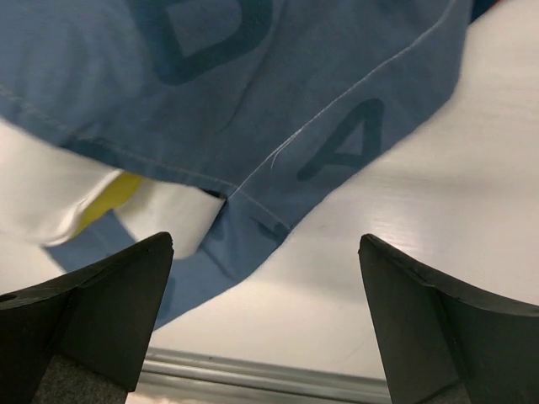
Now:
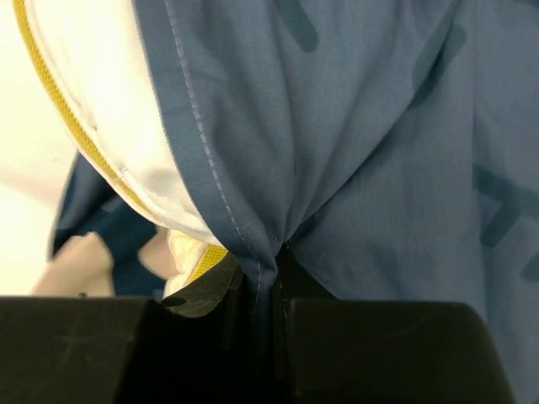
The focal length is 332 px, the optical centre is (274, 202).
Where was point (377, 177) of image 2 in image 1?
out of view
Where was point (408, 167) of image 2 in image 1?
out of view
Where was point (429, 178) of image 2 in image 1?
out of view
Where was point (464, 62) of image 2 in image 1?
out of view
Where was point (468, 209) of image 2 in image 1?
out of view
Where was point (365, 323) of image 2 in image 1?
on the gripper
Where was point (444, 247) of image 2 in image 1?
out of view
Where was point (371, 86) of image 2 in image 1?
out of view
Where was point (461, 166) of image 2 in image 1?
out of view
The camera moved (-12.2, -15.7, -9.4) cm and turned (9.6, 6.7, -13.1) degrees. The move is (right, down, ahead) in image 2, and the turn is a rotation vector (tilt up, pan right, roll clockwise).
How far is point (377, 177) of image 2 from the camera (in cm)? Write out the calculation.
Match in image 1: out of view, so can't triangulate
Depth ≈ 16.9 cm
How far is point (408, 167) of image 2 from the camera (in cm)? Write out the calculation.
Match in image 1: out of view, so can't triangulate
Depth ≈ 17.4 cm
